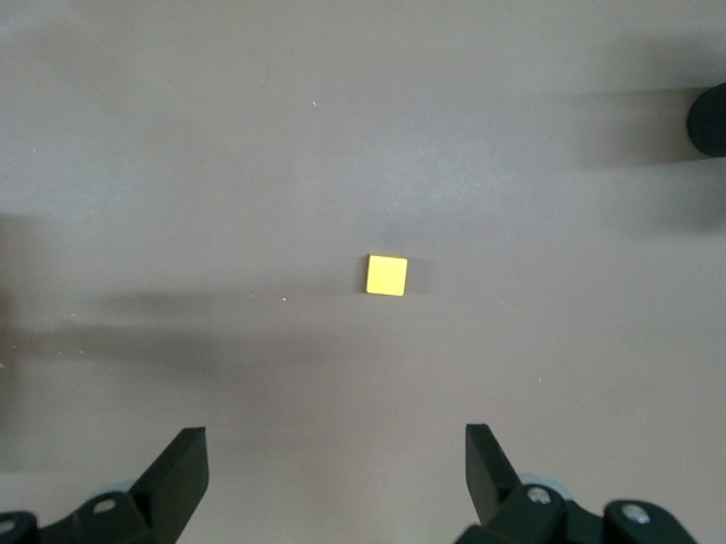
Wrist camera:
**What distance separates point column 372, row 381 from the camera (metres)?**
0.642 metres

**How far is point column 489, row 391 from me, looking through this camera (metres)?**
0.642 metres

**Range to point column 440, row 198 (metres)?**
0.609 metres

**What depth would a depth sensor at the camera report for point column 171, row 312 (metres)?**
0.633 metres

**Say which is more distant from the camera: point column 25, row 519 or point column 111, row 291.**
Point column 111, row 291

